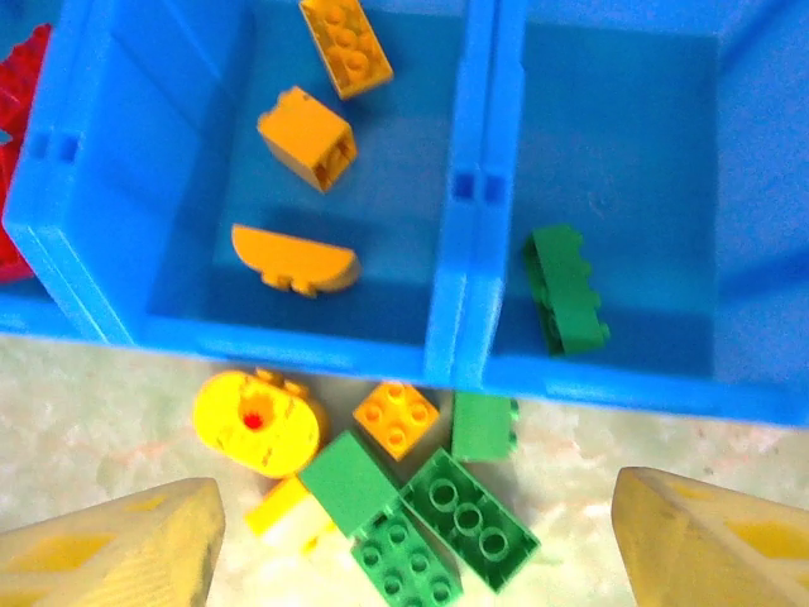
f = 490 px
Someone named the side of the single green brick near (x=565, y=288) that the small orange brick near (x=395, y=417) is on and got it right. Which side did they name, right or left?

left

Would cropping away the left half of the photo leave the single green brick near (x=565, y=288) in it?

yes

